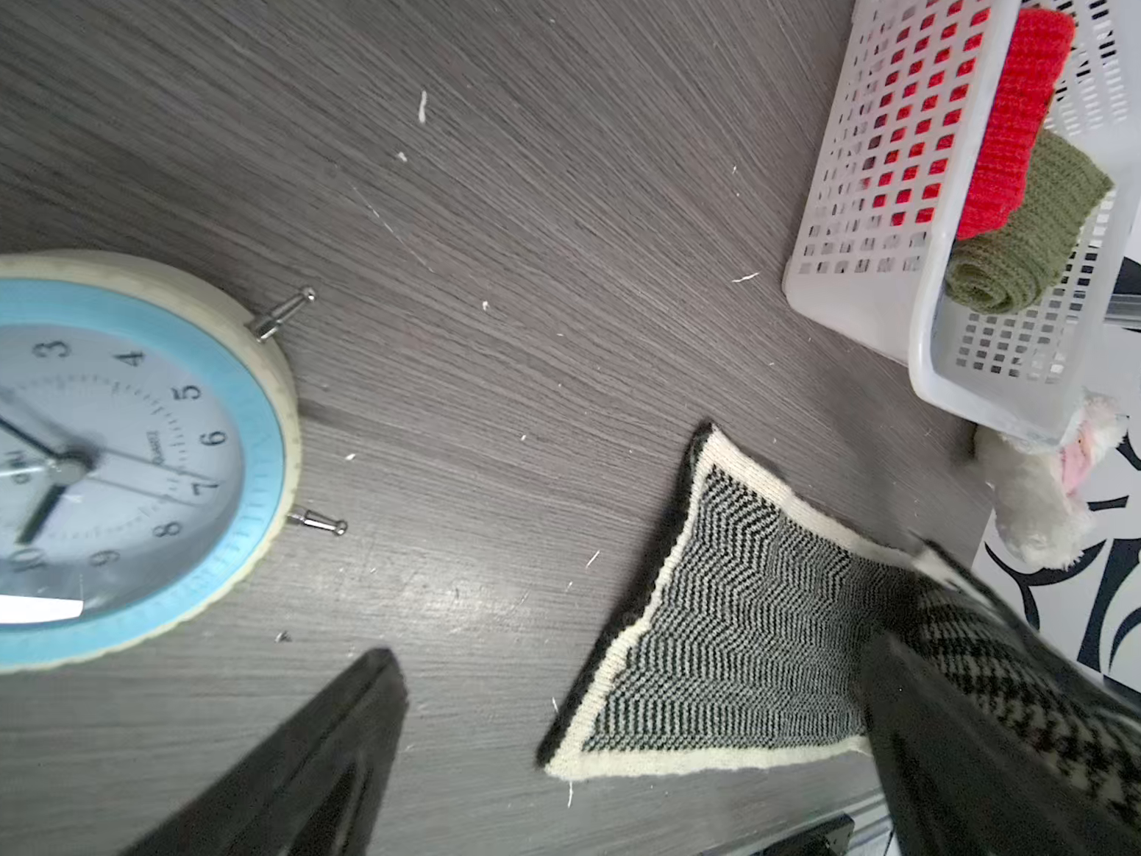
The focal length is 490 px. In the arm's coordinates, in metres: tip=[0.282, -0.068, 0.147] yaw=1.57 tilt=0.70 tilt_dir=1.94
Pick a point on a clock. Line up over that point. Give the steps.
Clock: pixel (107, 422)
Going straight down, the gripper lands at: (414, 472)
Gap right in the picture ≈ -0.073 m
Gap up in the picture ≈ 0.043 m
Picture right, in the arm's axes = (cos(yaw), sin(yaw)) = (cos(1.57), sin(1.57)) = (0.001, 1.000)
Picture up, in the arm's axes = (-sin(yaw), cos(yaw)) = (-1.000, 0.001)
Move = gap right × picture right + gap up × picture up = -0.073 × (0.001, 1.000) + 0.043 × (-1.000, 0.001) = (-0.043, -0.073) m
Goal = tip + move = (0.282, -0.068) + (-0.043, -0.073) = (0.239, -0.141) m
Distance to move = √((-0.043)² + (-0.073)²) = 0.085 m
Lined up before the move (within 0.02 m)? 0.085 ≥ 0.02, so no
